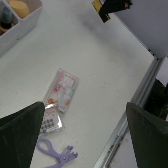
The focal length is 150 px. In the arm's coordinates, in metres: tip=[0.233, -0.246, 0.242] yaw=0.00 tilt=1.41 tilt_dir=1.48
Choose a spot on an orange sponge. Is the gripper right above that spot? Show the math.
Orange sponge: pixel (19, 6)
Where the gripper would land: (35, 140)
Offset right in the image ≈ -0.102 m
Offset up in the image ≈ 0.266 m
Image right, in the arm's axes = (cos(yaw), sin(yaw)) = (cos(0.00), sin(0.00)) = (1.000, 0.000)
Image up, in the arm's axes = (-sin(yaw), cos(yaw)) = (0.000, 1.000)
Move = offset right · image right + offset up · image up = -0.102 · (1.000, 0.000) + 0.266 · (0.000, 1.000) = (-0.102, 0.266) m
Target = tip + move = (0.233, -0.246) + (-0.102, 0.266) = (0.131, 0.020) m
Distance to move = √((-0.102)² + 0.266²) = 0.285 m
Lined up (within 0.02 m)? 0.285 ≥ 0.02, so no
